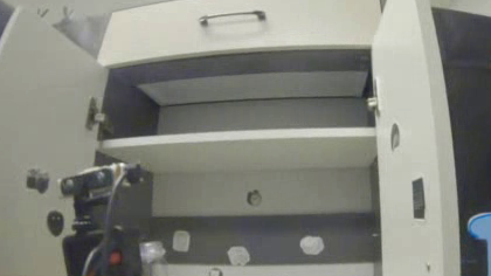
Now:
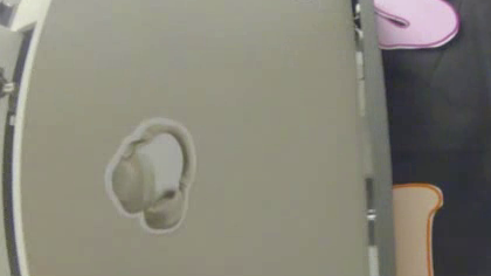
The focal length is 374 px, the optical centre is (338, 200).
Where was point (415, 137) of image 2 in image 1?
hidden
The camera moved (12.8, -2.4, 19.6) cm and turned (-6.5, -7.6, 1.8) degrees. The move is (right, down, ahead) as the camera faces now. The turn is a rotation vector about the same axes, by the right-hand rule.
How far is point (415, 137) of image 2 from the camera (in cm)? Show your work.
Same point in image 1: hidden, so can't triangulate
Depth ≈ 66.4 cm
